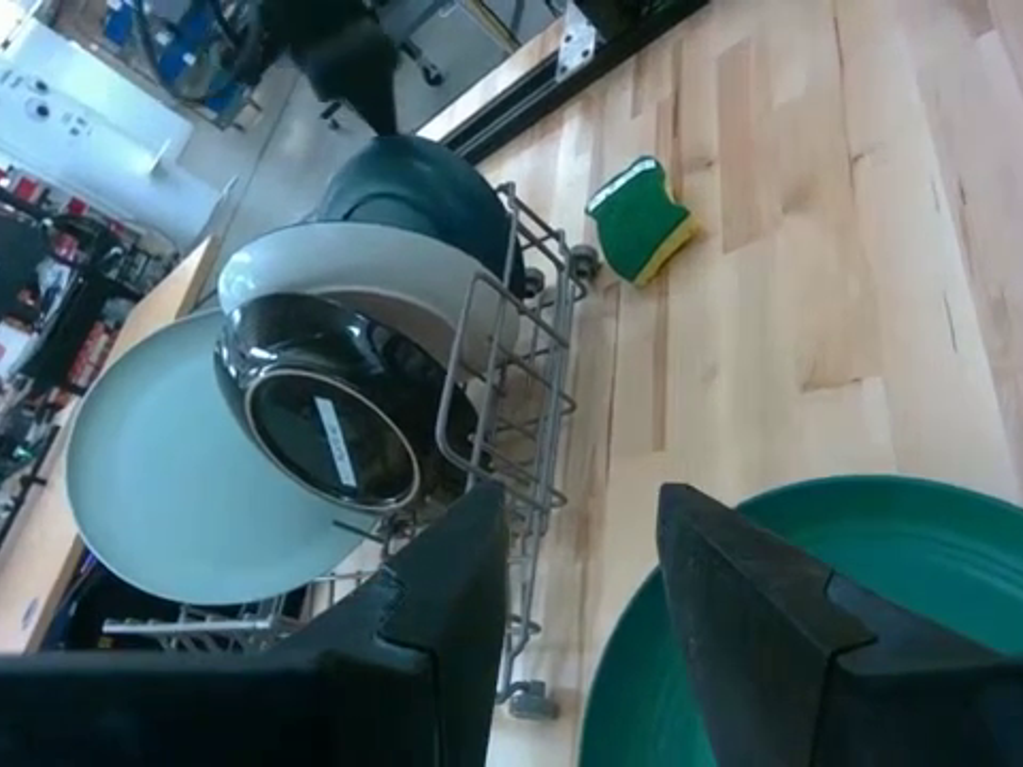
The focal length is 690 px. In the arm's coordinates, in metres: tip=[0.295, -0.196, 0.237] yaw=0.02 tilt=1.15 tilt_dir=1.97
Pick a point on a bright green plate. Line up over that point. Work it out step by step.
Bright green plate: pixel (957, 555)
Spot straight below the gripper: (977, 754)
Error right in the picture ≈ 0.022 m (measured parallel to the ground, though from here the point appears left of the landing spot)
Error up in the picture ≈ 0.070 m
Picture right, in the arm's axes = (cos(yaw), sin(yaw)) = (cos(0.02), sin(0.02)) = (1.000, 0.020)
Picture up, in the arm's axes = (-sin(yaw), cos(yaw)) = (-0.020, 1.000)
Move = error right × picture right + error up × picture up = 0.022 × (1.000, 0.020) + 0.070 × (-0.020, 1.000) = (0.021, 0.070) m
Goal = tip + move = (0.295, -0.196) + (0.021, 0.070) = (0.316, -0.126) m
Distance to move = √(0.021² + 0.070²) = 0.073 m
Lined up before the move (within 0.02 m)? 0.073 ≥ 0.02, so no
